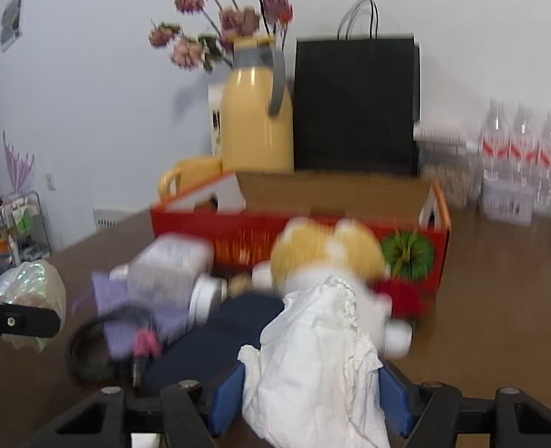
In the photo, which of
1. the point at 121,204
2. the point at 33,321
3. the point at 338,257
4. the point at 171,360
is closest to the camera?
the point at 33,321

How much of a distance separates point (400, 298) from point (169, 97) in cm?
97.6

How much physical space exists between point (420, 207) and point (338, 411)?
0.459 meters

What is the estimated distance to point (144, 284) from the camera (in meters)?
0.310

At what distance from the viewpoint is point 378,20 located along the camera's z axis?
68.0cm

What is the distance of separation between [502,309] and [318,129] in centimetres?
52.5

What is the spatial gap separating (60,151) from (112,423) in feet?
5.467

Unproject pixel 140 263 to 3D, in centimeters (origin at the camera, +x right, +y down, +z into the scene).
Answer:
(-12.5, 3.3, 31.1)

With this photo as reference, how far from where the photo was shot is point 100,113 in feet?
3.889

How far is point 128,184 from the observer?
1.215 m

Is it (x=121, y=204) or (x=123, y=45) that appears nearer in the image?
(x=123, y=45)

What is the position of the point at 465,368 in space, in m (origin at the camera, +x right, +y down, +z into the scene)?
(0.142, 0.104, 0.222)

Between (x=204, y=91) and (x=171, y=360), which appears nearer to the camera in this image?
(x=171, y=360)

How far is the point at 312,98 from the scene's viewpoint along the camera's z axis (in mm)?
707

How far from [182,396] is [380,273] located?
0.760 ft

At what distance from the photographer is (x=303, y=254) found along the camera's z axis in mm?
256

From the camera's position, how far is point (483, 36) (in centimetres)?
58.0

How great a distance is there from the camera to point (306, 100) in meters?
0.714

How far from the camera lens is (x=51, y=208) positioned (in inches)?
61.58

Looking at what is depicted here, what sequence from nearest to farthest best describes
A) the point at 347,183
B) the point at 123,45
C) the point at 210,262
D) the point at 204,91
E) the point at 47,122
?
the point at 210,262 < the point at 347,183 < the point at 204,91 < the point at 123,45 < the point at 47,122

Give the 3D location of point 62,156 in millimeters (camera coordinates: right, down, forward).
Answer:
(-963, -340, 1388)

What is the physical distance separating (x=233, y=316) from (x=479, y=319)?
0.220 m

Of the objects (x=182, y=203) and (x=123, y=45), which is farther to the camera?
(x=123, y=45)
